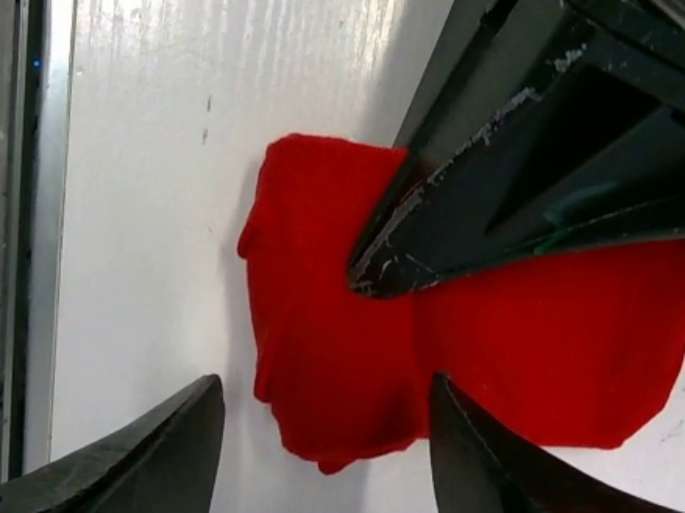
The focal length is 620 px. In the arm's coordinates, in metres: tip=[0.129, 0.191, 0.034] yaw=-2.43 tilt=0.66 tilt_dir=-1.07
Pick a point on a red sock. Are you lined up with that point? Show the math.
Red sock: pixel (333, 350)
Going straight down, the gripper lands at: (319, 379)
Gap right in the picture ≈ 0.004 m
Gap up in the picture ≈ 0.007 m
Picture right, in the arm's axes = (cos(yaw), sin(yaw)) = (cos(-2.43), sin(-2.43)) = (-0.757, -0.653)
Picture up, in the arm's axes = (-sin(yaw), cos(yaw)) = (0.653, -0.757)
Move = gap right × picture right + gap up × picture up = 0.004 × (-0.757, -0.653) + 0.007 × (0.653, -0.757) = (0.002, -0.008) m
Goal = tip + move = (0.129, 0.191) + (0.002, -0.008) = (0.131, 0.183) m
Length of the move = √(0.002² + (-0.008)²) = 0.008 m
Lined up (within 0.02 m)? 0.008 < 0.02, so yes
